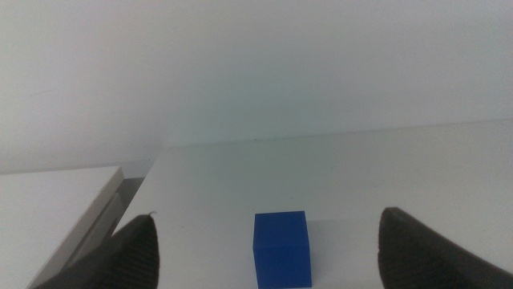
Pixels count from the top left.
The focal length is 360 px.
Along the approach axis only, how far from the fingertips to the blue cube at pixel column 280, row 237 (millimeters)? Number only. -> 168
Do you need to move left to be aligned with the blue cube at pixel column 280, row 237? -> no
